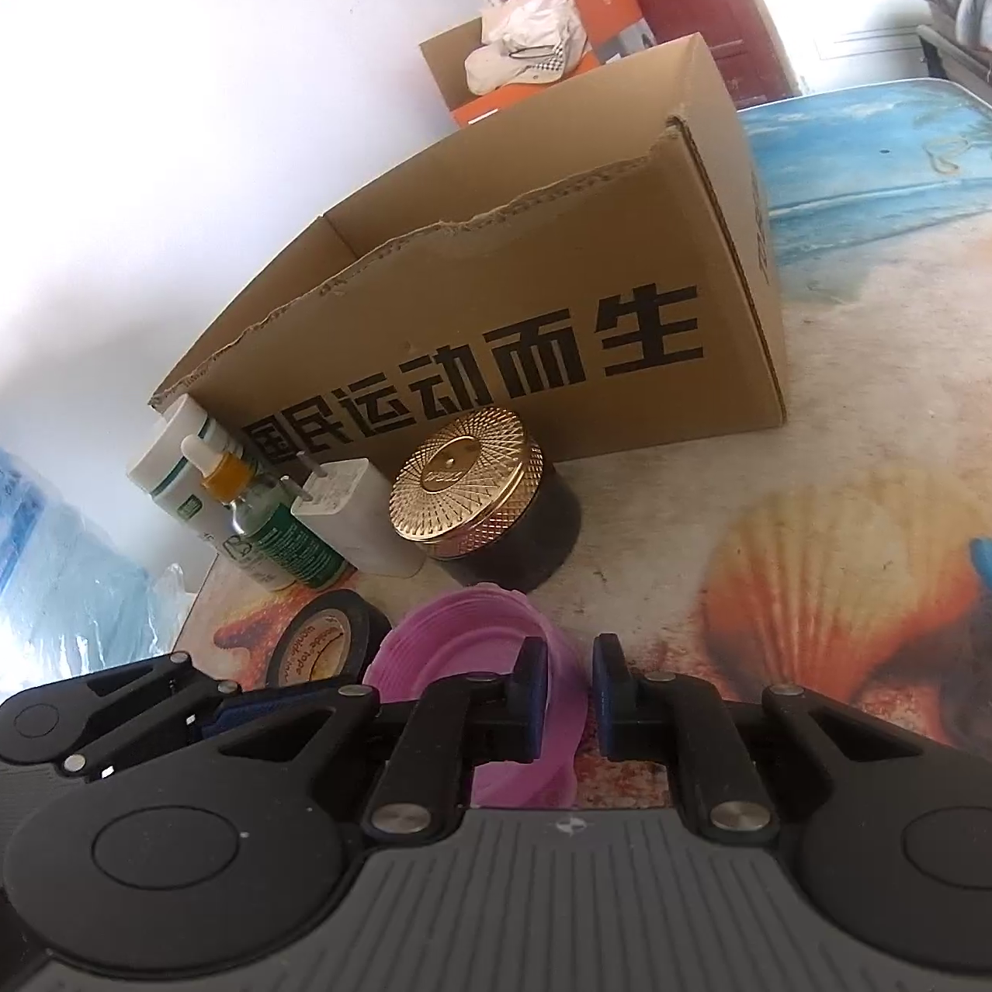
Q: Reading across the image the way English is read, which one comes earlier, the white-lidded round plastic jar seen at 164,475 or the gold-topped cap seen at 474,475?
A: the white-lidded round plastic jar
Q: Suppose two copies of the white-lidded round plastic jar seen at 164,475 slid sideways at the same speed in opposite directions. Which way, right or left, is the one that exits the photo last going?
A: right
